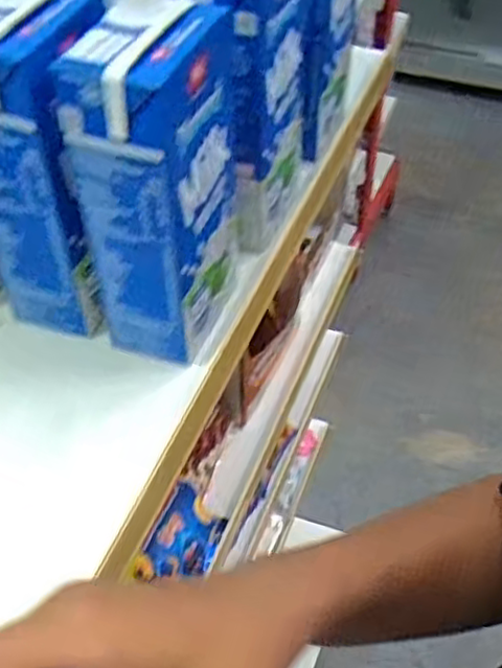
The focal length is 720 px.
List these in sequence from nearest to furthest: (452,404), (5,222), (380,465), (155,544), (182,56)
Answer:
(182,56) < (5,222) < (155,544) < (380,465) < (452,404)

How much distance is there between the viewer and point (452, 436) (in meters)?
2.018

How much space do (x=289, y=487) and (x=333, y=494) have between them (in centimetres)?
76.6

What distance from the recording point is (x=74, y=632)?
0.216 metres

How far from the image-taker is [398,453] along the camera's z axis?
6.290 feet

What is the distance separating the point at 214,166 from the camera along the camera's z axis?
1.435ft

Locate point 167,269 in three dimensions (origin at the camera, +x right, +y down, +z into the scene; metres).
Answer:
(-0.049, -0.037, 0.429)

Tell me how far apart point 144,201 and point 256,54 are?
14.4 centimetres

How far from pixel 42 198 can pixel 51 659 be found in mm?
280

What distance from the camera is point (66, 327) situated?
507 mm

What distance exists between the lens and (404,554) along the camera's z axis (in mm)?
325

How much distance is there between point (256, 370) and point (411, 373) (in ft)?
4.754

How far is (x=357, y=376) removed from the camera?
6.633 feet

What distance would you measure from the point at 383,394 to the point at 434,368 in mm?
215

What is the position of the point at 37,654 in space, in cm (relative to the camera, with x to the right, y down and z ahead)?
(-6.6, 9.9, 21.1)

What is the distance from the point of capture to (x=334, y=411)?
1.919 metres

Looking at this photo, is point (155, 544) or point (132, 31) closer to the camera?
point (132, 31)

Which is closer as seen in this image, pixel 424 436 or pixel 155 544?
pixel 155 544

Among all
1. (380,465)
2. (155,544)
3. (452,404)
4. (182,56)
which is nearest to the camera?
(182,56)

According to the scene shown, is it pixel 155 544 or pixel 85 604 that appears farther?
pixel 155 544

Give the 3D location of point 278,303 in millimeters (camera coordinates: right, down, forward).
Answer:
(31, -32, 815)

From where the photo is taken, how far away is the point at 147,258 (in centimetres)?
42.6

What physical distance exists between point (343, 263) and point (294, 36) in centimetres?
49.4
